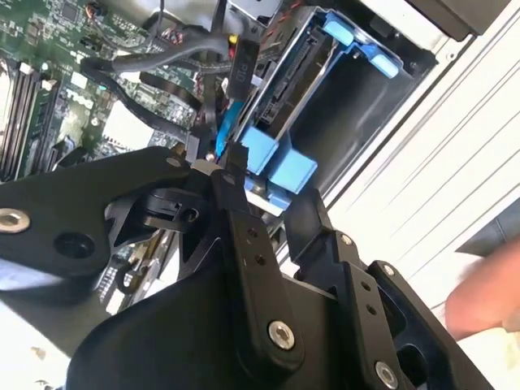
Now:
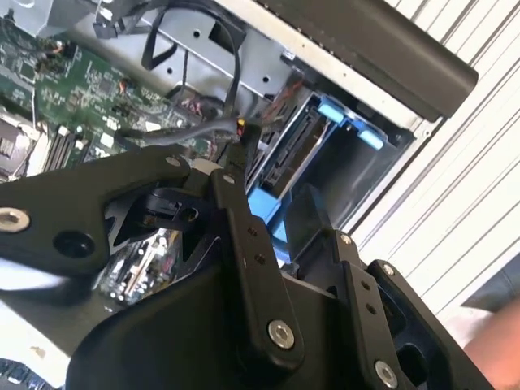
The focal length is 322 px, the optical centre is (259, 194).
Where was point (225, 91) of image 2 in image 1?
[210, 18]
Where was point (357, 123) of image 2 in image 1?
[368, 47]
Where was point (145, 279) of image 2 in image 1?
hidden
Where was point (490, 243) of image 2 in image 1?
[491, 188]
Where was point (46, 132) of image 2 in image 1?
[6, 70]
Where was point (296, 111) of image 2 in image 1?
[295, 35]
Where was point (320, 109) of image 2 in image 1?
[325, 28]
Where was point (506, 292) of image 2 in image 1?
[497, 238]
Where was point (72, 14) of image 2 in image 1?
out of view
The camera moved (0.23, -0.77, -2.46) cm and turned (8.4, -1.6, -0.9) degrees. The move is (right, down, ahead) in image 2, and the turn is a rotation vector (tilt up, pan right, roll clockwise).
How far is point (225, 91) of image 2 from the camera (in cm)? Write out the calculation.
In image 1: (210, 18)
Lens distortion: small
Without the rotation = (210, 18) rotated by (-8.4, 1.6, 0.9) degrees = (224, 75)
Shift in y = 75 - 91 = -16 px
Pixels from centre = 75 - 194 = -119 px
Depth = (focal length · move down - pixels from centre · move ahead) / shift = (322 · (-0.77) - (-119) · (-2.46)) / (-16) = (-247.94 - 292.74) / (-16) = -540.68 / (-16) = 33.8 cm
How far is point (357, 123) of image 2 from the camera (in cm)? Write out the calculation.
In image 1: (368, 47)
Lens distortion: small
Without the rotation = (368, 47) rotated by (-8.4, 1.6, 0.9) degrees = (374, 101)
Shift in y = 101 - 123 = -22 px
Pixels from centre = 101 - 194 = -93 px
Depth = (focal length · move down - pixels from centre · move ahead) / shift = (322 · (-0.77) - (-93) · (-2.46)) / (-22) = (-247.94 - 228.78) / (-22) = -476.72 / (-22) = 21.7 cm
